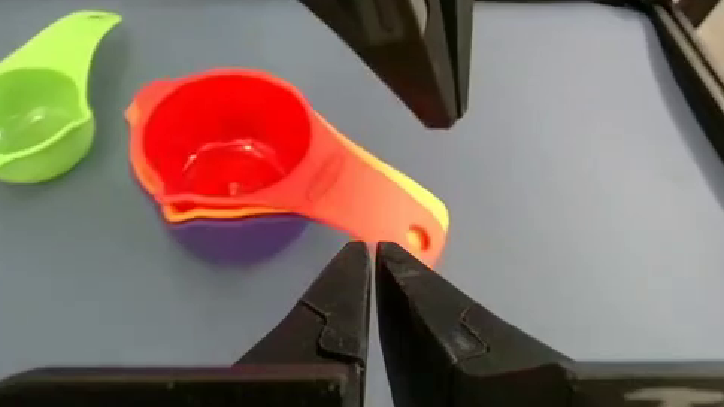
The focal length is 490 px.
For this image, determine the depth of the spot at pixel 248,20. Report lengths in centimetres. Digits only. 33.5
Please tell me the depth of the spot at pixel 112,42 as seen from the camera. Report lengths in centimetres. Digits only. 30.9
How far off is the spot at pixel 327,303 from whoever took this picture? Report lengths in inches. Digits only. 3.0
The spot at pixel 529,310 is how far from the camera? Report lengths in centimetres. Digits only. 24.0
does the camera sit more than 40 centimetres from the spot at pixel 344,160 No.
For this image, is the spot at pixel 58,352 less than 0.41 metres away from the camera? Yes.
